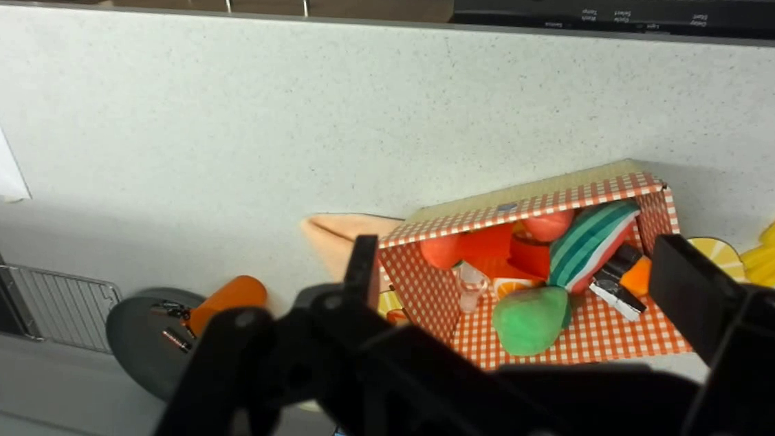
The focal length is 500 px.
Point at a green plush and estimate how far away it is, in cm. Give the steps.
Pixel: (531, 322)
Opposite edges: (526, 288), (539, 353)
Apparent span = sqrt((539 - 526)^2 + (353 - 288)^2) = 66 px
Physical span ≈ 6.3 cm
Depth = focal length * physical span / apparent span = 500 * 6.3 / 66 = 47.7 cm
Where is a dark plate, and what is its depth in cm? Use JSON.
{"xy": [149, 343], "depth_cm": 80.0}
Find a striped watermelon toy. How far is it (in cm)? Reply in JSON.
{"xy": [590, 243], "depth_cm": 47.7}
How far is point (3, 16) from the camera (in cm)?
58.3
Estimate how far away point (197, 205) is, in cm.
65.5
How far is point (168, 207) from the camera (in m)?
0.669
